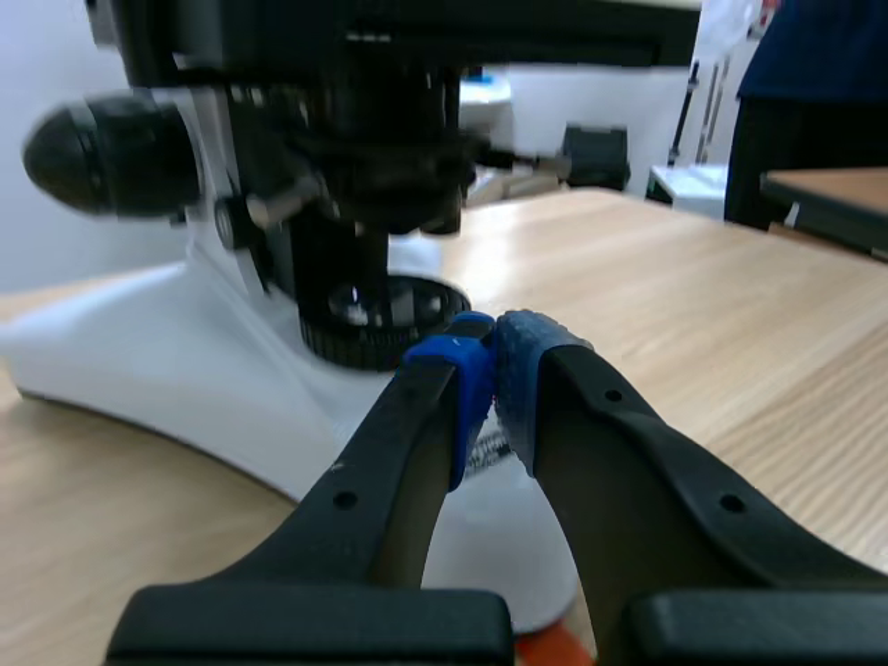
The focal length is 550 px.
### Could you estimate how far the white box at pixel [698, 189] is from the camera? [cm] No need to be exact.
186

